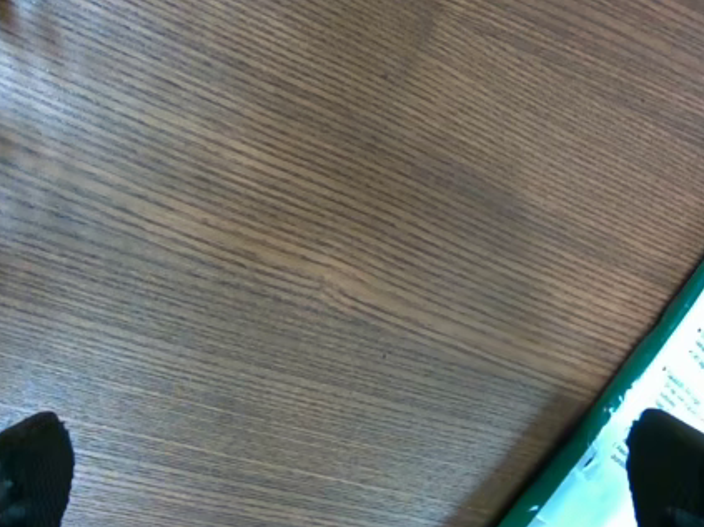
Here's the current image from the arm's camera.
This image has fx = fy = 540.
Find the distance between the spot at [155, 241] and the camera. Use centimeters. That's 16.3 cm.
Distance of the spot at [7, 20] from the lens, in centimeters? Close to 14.5 cm.
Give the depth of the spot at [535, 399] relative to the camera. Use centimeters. Depth: 19.7 cm.
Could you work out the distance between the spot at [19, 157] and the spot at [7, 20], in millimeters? Best guess: 37 mm.
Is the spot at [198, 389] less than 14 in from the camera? Yep.
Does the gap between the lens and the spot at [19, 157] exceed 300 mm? Nope.
